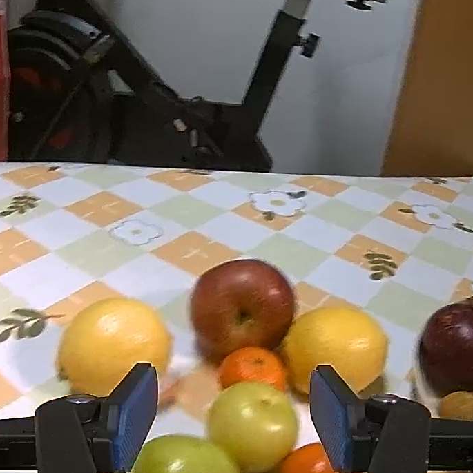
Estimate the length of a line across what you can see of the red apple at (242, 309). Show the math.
True size ≈ 6.0 cm
Opposite edges: (190, 321), (296, 297)
Apparent size = sqrt((296 - 190)^2 + (321 - 297)^2) = 109 px
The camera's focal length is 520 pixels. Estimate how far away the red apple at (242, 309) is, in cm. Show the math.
Depth = focal length * true size / apparent size = 520 * 6.0 / 109 = 28.6 cm
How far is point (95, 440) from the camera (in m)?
0.087
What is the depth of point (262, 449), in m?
0.218
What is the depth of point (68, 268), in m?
0.357
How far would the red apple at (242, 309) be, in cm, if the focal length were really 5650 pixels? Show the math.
Depth = focal length * true size / apparent size = 5650 * 6.0 / 109 = 311.0 cm
